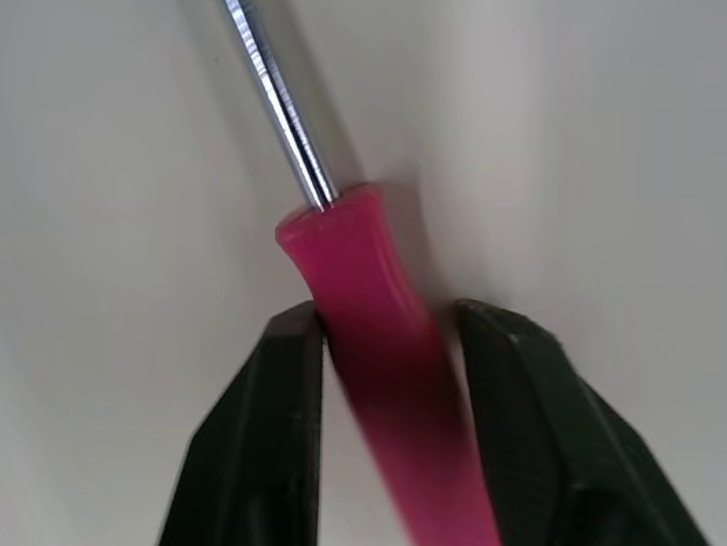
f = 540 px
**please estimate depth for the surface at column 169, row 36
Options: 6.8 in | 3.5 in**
3.5 in

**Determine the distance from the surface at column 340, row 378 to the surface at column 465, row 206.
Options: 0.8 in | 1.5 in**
1.5 in

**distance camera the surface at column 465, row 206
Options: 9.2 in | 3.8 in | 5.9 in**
3.8 in

